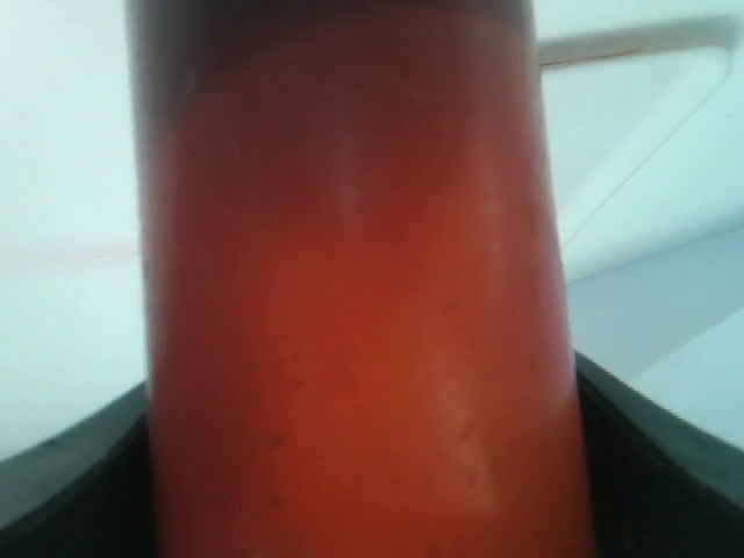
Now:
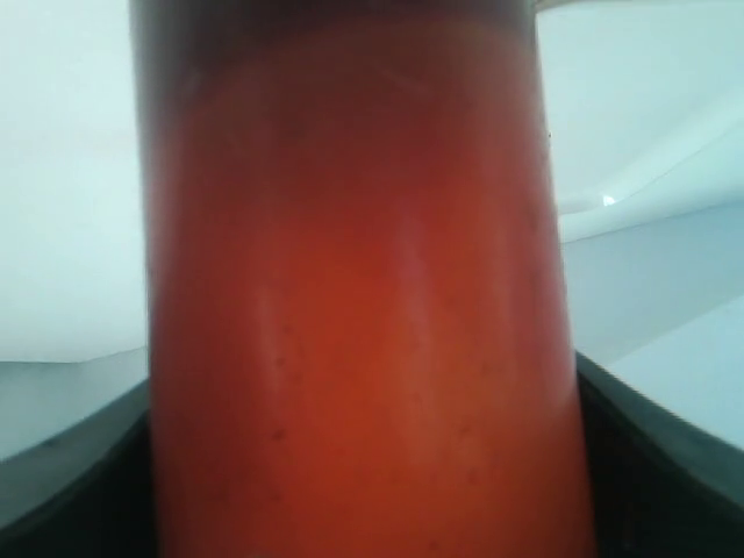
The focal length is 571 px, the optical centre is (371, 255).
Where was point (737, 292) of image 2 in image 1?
[698, 331]
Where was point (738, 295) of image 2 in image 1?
[698, 334]
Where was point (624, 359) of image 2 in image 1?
hidden
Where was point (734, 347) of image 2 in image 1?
[699, 388]
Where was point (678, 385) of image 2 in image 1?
hidden
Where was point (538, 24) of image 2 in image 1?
hidden
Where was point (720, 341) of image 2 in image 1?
[684, 383]
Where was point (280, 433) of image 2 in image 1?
moved
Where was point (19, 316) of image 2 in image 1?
out of view
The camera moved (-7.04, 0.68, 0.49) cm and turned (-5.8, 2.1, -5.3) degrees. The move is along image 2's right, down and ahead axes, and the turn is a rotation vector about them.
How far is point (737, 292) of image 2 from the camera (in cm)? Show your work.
Same point in image 1: (698, 331)
Lens distortion: small
With the camera's turn undone = (698, 331) rotated by (5.8, -2.1, 5.3) degrees = (662, 300)
Shift in x = 662 - 737 = -75 px
Pixels from centre = 662 - 371 = 291 px
Depth = (focal length × move right - pixels from centre × move ahead) / shift = (571 × (-7.04) - 291 × 0.49) / (-75) = (-4019.84 - 142.59) / (-75) = -4162.43 / (-75) = 55.5 cm
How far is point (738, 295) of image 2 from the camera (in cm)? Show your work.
Same point in image 1: (698, 334)
Lens distortion: small
With the camera's turn undone = (698, 334) rotated by (5.8, -2.1, 5.3) degrees = (662, 303)
Shift in x = 662 - 738 = -76 px
Pixels from centre = 662 - 371 = 291 px
Depth = (focal length × move right - pixels from centre × move ahead) / shift = (571 × (-7.04) - 291 × 0.49) / (-76) = (-4019.84 - 142.59) / (-76) = -4162.43 / (-76) = 54.8 cm
